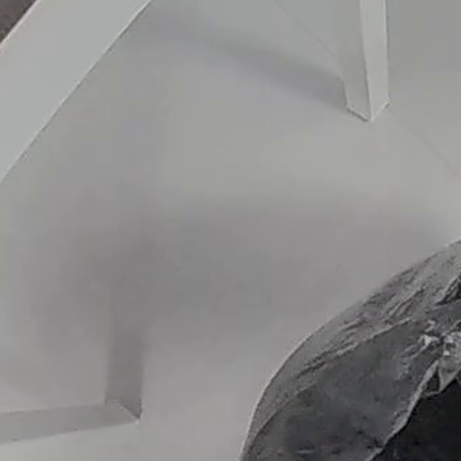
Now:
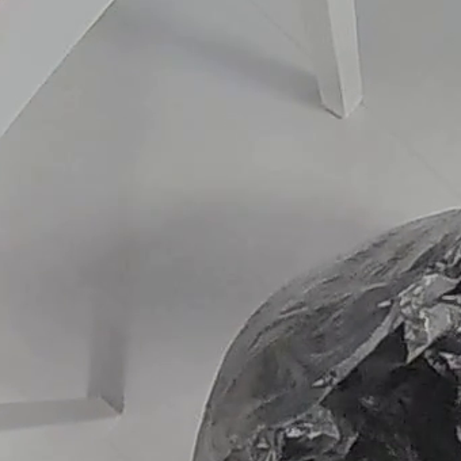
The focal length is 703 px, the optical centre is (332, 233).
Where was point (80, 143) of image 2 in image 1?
[100, 143]
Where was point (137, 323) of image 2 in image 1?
[157, 328]
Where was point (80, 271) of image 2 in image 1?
[99, 275]
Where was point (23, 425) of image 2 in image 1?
[43, 435]
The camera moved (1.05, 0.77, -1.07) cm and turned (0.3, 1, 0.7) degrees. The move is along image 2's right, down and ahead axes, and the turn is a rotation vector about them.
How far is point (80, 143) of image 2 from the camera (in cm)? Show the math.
In image 1: (100, 143)
Lens distortion: too large to triangulate
Depth ≈ 60.2 cm
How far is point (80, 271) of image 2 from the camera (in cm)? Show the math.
In image 1: (99, 275)
Lens distortion: too large to triangulate
Depth ≈ 58.0 cm
